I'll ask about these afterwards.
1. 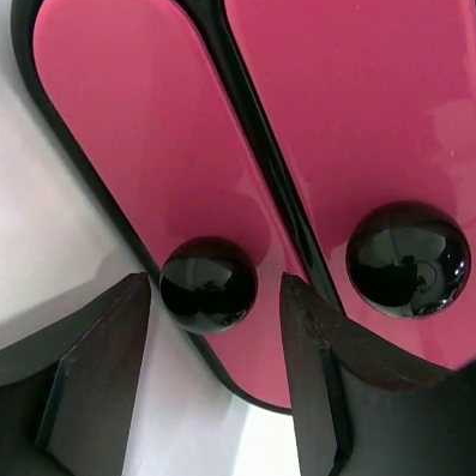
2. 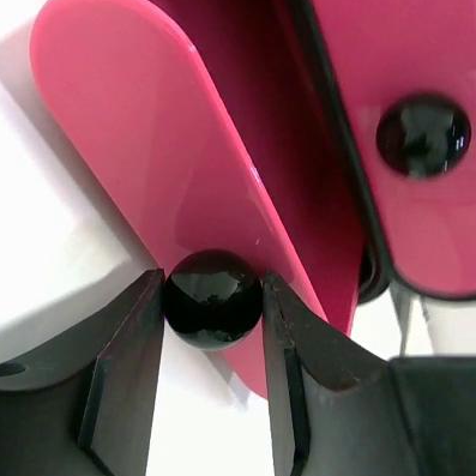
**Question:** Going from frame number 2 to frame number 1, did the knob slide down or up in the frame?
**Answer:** down

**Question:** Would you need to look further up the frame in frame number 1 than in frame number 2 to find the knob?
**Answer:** no

